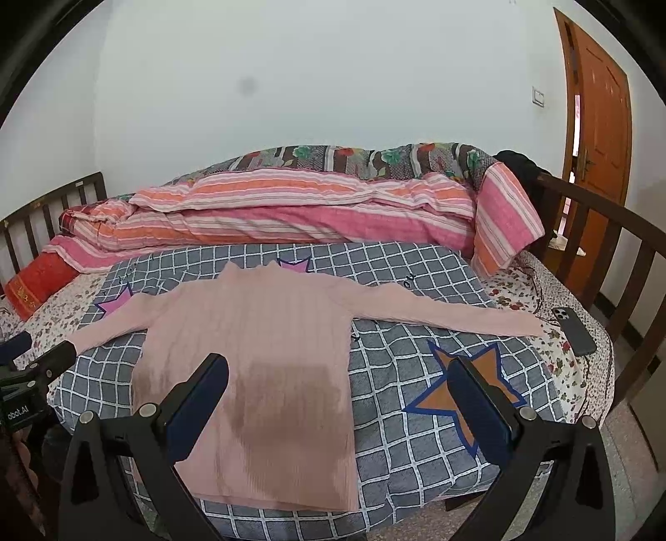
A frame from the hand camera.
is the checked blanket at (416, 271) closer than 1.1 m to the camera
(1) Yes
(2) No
1

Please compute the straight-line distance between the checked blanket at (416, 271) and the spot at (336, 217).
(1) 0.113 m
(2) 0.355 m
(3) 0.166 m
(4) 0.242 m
4

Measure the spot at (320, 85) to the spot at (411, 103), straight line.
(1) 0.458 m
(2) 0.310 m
2

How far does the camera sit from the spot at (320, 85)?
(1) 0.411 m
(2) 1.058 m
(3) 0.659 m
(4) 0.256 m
3

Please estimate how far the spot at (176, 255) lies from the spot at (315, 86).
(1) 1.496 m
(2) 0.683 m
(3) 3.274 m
2

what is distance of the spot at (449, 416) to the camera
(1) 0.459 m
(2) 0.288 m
2

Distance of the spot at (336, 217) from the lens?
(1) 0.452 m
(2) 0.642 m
2

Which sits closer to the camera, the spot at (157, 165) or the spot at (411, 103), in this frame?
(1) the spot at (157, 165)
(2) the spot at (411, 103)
2

